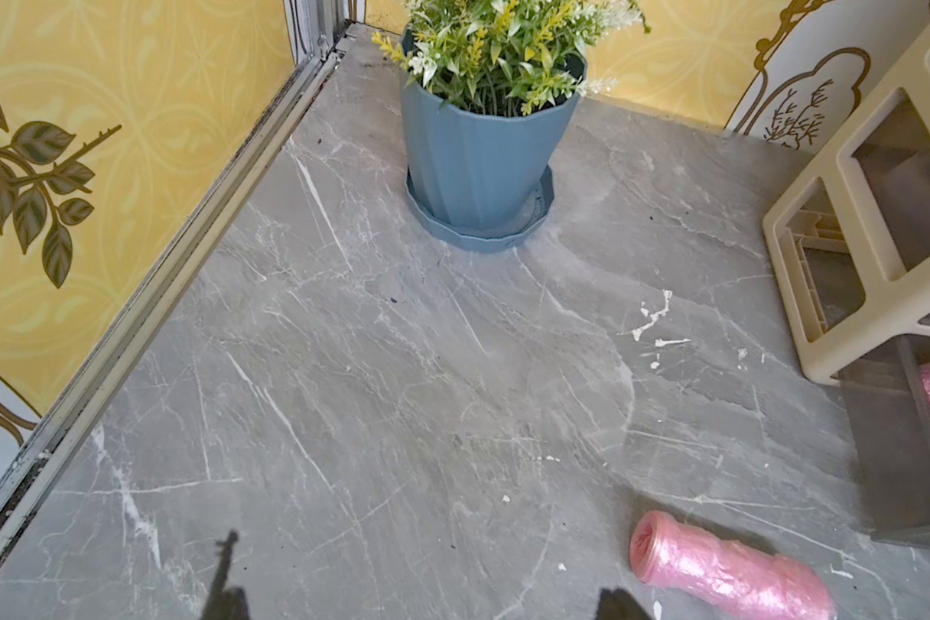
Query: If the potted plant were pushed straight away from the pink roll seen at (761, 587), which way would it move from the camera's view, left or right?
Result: Left.
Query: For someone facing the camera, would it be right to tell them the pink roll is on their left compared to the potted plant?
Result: Yes.
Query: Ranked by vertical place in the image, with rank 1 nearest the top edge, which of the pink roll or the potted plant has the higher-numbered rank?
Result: The pink roll.
